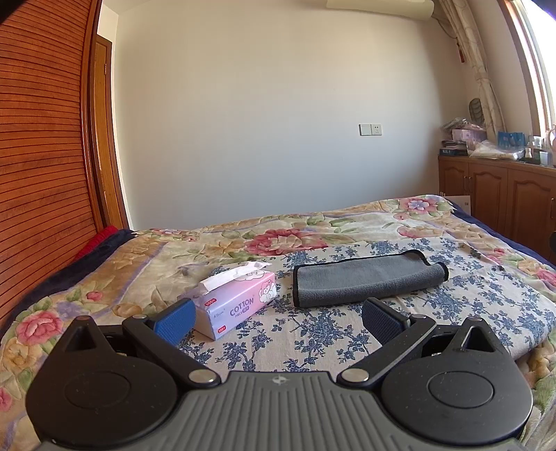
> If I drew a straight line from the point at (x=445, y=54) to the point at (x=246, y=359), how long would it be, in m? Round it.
I'd say 2.5 m.
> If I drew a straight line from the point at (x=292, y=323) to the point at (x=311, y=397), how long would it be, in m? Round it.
I'd say 0.4 m.
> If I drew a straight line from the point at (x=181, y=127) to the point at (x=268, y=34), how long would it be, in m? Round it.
I'd say 1.0 m.
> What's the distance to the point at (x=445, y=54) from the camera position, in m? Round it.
It's roughly 1.4 m from the lens.
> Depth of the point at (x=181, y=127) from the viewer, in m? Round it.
Around 1.7 m.
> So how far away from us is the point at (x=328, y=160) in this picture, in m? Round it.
It's about 1.8 m away.
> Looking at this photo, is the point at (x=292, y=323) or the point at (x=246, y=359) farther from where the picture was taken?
My answer is the point at (x=292, y=323).
